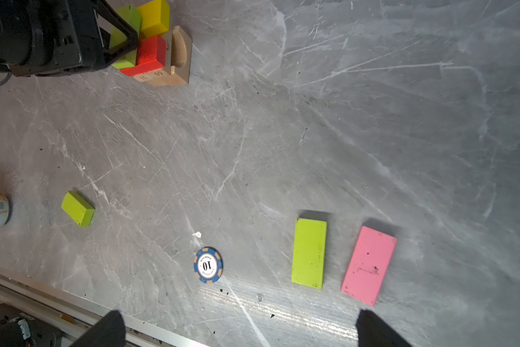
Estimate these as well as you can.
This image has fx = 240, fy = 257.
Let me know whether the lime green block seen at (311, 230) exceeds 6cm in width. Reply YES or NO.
NO.
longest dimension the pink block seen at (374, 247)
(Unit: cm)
5.9
